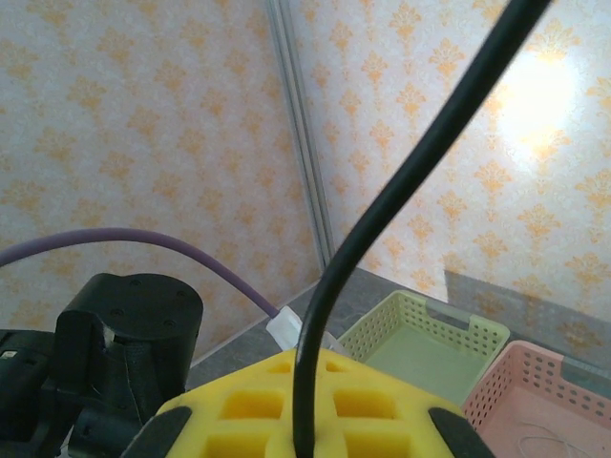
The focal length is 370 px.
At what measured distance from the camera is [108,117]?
0.622m

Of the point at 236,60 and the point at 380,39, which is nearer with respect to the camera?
the point at 380,39

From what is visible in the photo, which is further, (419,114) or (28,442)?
(419,114)

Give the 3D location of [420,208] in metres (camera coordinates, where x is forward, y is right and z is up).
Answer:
(0.723, 0.216, 0.034)

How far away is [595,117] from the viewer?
0.455m

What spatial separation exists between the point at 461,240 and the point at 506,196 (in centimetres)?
12.7

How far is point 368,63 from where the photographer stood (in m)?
0.679

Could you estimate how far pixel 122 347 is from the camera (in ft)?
0.611

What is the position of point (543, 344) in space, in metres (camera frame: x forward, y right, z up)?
(0.631, 0.400, -0.203)

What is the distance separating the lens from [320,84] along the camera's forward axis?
2.601ft

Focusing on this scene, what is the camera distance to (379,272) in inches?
35.24

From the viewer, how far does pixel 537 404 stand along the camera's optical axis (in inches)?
20.83

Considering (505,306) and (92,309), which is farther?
(505,306)

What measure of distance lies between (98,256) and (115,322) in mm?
543

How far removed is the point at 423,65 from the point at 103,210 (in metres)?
0.593

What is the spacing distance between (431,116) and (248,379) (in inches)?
24.82

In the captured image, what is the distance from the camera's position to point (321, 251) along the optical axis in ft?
3.250
